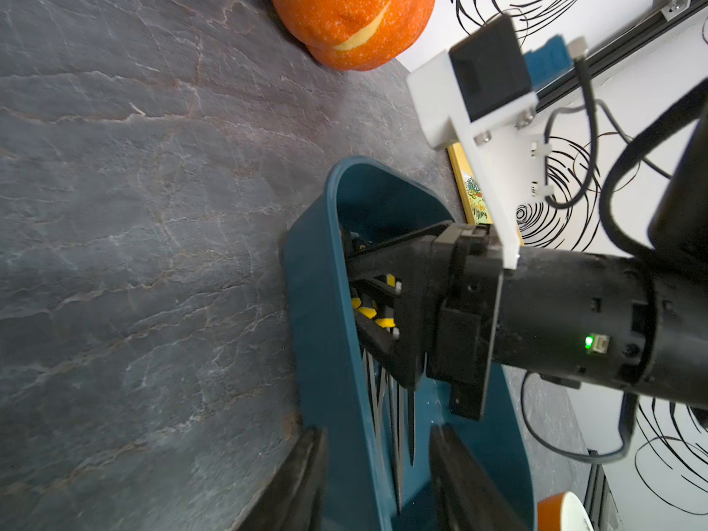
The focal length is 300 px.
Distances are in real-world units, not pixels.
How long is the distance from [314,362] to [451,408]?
7.0cm

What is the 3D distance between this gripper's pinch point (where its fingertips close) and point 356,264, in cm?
7.7

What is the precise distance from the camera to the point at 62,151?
0.139 meters

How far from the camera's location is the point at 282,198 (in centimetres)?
21.6

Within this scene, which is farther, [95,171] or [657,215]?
[95,171]

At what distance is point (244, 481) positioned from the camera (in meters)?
0.144

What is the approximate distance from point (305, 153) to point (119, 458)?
20.8 cm

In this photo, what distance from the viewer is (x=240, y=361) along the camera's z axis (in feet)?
0.525

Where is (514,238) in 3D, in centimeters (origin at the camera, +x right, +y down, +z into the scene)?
(6.6, -1.0, 11.6)

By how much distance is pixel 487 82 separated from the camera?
11.4cm

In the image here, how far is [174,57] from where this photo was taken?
194mm

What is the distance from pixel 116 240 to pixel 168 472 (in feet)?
0.313

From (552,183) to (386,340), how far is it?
729mm

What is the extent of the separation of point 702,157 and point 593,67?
757mm

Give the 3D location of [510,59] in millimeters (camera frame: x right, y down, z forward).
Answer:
(60, -73, 109)

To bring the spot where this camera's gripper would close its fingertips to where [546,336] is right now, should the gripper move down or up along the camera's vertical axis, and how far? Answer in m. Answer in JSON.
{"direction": "up", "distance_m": 0.024}

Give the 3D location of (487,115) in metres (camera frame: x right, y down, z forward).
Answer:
(0.054, -0.056, 0.115)

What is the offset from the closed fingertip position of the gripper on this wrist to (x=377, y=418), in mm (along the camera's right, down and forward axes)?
(8, 45, 103)

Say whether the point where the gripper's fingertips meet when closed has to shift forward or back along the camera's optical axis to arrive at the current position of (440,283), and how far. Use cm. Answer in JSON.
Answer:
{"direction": "forward", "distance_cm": 2.7}

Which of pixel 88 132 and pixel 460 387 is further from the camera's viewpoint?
pixel 88 132

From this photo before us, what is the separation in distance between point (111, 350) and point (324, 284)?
89 mm

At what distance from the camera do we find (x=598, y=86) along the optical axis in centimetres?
61.6

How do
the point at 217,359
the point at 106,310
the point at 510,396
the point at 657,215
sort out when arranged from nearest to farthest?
the point at 657,215
the point at 106,310
the point at 217,359
the point at 510,396

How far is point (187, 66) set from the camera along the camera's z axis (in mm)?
198

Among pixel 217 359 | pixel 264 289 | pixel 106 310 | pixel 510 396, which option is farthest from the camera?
pixel 510 396

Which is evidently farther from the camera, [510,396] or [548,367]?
[510,396]

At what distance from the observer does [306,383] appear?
16.2 centimetres
